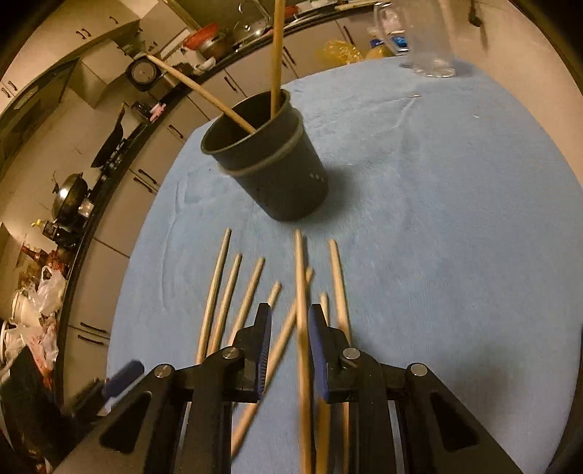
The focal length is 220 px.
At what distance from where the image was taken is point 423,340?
117mm

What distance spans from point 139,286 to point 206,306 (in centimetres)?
18.1

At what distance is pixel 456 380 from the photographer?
0.093 metres

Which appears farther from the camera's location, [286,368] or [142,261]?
[142,261]

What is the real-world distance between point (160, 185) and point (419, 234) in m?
1.221

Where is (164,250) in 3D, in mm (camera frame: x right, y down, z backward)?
(-187, -3, -304)

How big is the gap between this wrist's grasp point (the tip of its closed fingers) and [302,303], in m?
0.034

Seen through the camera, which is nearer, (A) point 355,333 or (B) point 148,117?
(A) point 355,333

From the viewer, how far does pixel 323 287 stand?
6.59 inches

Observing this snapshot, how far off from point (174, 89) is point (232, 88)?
1.374 feet

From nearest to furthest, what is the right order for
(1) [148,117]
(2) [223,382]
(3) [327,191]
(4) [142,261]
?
(2) [223,382], (3) [327,191], (4) [142,261], (1) [148,117]

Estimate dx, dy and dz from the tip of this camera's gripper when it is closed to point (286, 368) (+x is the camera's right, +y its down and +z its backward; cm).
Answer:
(-0.2, 4.9, -2.1)

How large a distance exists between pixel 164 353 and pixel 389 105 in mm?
413

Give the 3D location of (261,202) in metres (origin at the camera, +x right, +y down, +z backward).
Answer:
(-0.022, -0.043, -0.193)

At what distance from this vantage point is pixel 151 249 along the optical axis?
0.330m

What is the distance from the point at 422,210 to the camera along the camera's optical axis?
15.3cm

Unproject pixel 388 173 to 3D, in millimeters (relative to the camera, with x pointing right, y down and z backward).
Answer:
(93, -72, -182)

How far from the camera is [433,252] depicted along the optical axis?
136 mm

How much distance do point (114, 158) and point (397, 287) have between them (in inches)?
57.96

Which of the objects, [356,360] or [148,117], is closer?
[356,360]

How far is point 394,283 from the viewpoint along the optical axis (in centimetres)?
14.3

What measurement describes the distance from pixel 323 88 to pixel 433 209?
30.2 centimetres

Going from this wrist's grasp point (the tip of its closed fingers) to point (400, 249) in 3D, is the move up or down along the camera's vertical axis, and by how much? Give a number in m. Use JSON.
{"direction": "up", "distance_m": 0.039}

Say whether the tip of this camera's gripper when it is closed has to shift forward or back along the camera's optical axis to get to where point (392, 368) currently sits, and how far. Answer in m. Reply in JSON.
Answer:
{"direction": "back", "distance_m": 0.059}

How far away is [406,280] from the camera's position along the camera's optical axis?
0.140 metres

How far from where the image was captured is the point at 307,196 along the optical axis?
0.188 m

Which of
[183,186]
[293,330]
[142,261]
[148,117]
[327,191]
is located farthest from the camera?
[148,117]
